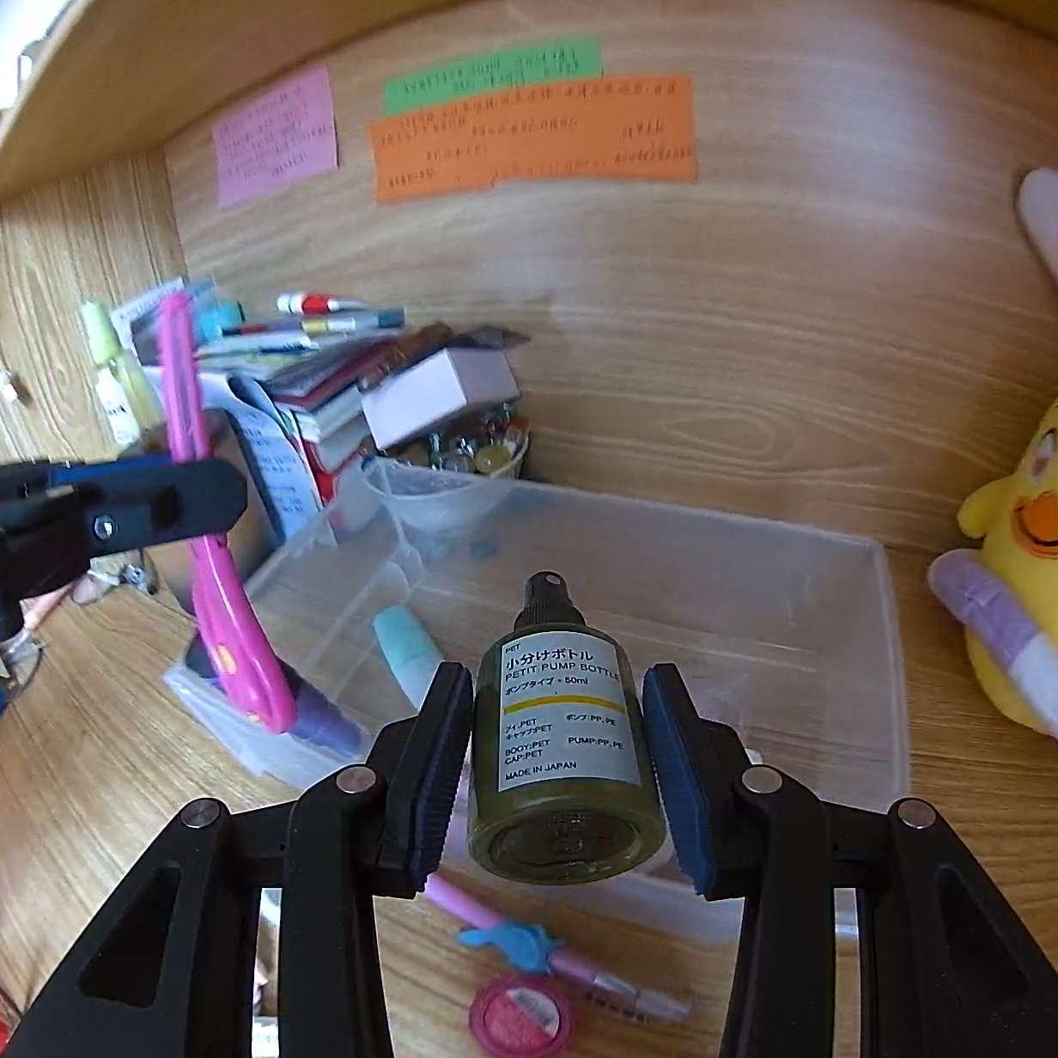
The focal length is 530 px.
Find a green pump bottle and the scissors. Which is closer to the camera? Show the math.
Green pump bottle: pixel (564, 736), depth ~ 9.6 cm
Scissors: pixel (221, 581), depth ~ 12.5 cm
Compare the depths: 9.6 < 12.5
Closer: green pump bottle
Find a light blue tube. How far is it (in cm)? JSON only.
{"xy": [410, 650], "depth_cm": 24.8}
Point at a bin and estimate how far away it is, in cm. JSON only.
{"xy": [865, 667], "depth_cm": 18.1}
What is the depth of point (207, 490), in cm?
10.7
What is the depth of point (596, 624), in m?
0.277
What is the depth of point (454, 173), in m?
0.263
